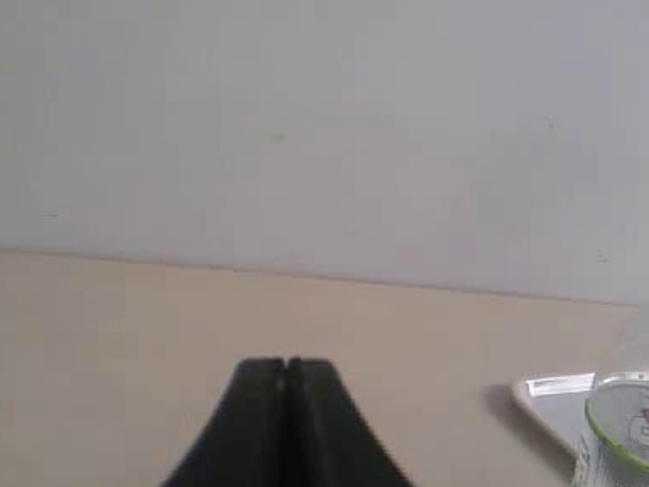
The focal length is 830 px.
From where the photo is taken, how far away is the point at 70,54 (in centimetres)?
63.2

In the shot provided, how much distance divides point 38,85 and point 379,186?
297 millimetres

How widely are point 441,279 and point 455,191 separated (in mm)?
90

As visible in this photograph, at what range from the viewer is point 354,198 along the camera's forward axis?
2.403ft

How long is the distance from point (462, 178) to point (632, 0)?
0.199m

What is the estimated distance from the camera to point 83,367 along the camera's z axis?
55.7cm

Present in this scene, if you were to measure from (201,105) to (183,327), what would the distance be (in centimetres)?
18.0

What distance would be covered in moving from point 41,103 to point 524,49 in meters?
0.396

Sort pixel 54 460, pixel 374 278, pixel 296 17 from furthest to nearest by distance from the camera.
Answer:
pixel 374 278, pixel 296 17, pixel 54 460

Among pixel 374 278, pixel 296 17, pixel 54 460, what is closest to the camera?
pixel 54 460

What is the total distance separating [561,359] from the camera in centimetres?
69.8

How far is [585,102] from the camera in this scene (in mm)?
725

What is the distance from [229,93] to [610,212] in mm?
371

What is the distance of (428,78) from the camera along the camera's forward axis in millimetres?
691

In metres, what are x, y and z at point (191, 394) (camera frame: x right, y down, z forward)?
(-0.088, 0.100, 0.552)

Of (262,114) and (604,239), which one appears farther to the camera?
(604,239)

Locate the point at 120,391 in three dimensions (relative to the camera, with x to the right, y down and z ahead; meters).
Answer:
(-0.132, 0.096, 0.540)

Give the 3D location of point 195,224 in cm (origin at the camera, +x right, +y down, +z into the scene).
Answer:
(-11.2, -1.7, 71.8)

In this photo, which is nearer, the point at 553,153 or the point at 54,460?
the point at 54,460

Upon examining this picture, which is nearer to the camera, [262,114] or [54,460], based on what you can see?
[54,460]

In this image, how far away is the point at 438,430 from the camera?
56.7 cm

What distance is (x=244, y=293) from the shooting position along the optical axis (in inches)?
27.71

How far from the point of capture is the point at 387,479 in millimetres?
83
